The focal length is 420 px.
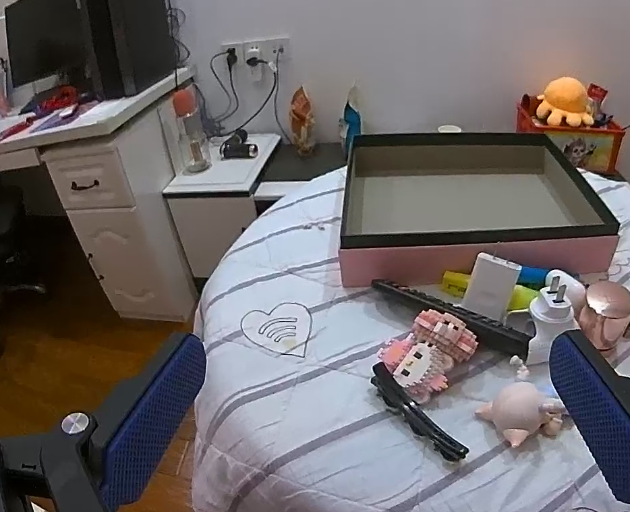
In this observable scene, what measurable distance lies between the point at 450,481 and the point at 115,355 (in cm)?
134.9

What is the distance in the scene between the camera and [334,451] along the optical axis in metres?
0.27

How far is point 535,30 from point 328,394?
1335 millimetres

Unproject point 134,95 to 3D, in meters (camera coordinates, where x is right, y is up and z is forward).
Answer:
(-0.564, 0.466, 1.115)

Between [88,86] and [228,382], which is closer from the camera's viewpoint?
[228,382]

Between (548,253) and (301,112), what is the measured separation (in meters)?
1.09

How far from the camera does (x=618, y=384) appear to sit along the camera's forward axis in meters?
0.07

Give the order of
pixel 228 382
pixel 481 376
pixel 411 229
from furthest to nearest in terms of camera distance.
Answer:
pixel 411 229 > pixel 228 382 > pixel 481 376

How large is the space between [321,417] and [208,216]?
106.4 cm

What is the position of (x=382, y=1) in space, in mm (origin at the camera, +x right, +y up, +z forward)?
(192, 804, 1127)

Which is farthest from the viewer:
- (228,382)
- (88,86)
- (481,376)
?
(88,86)

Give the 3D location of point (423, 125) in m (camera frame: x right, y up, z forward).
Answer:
(0.374, 0.455, 1.370)

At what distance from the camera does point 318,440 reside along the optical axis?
0.924 ft

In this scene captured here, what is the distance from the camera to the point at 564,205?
1.497ft

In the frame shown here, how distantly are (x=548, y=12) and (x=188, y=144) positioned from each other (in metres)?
1.25

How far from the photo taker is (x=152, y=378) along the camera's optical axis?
0.09m

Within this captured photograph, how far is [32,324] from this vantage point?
1.46 m

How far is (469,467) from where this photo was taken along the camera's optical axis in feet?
0.80

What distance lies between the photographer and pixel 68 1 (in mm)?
1096

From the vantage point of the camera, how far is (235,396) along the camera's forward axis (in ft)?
1.06

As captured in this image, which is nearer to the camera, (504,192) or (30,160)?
(504,192)

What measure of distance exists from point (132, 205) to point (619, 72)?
1.67m
